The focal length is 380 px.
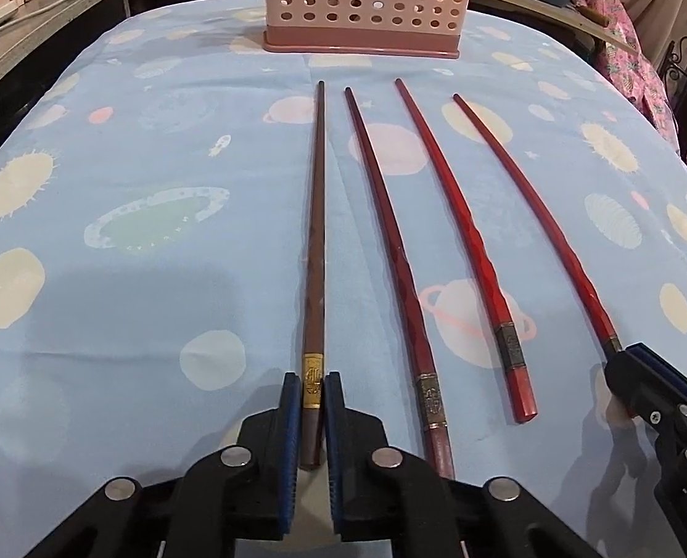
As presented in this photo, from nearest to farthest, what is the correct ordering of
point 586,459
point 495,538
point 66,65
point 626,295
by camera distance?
point 495,538 → point 586,459 → point 626,295 → point 66,65

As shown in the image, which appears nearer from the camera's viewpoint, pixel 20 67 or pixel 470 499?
pixel 470 499

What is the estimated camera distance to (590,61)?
0.726 meters

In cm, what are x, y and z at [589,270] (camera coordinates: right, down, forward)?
(13.1, -0.5, 17.2)

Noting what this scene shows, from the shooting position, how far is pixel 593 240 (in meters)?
0.185

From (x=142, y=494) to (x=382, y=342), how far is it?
0.321ft

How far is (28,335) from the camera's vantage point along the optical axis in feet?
0.399

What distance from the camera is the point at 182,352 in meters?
0.129

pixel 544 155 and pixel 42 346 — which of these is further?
pixel 544 155

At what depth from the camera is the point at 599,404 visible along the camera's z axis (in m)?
0.130

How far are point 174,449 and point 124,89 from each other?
0.270 metres

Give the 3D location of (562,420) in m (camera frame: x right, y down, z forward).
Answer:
(0.089, 0.056, 0.126)

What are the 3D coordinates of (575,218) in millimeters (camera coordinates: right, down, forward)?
(138, -36, 193)

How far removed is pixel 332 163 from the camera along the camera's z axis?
0.635 ft

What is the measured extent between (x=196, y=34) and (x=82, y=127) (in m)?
0.177

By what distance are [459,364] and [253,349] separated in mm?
77

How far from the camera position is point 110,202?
16.7cm

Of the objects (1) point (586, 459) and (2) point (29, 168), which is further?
(2) point (29, 168)

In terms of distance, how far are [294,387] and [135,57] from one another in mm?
343

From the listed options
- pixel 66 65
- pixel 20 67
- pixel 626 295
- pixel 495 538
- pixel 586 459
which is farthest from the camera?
pixel 66 65

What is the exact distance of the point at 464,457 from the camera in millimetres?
117

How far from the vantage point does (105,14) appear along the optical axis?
0.376 metres
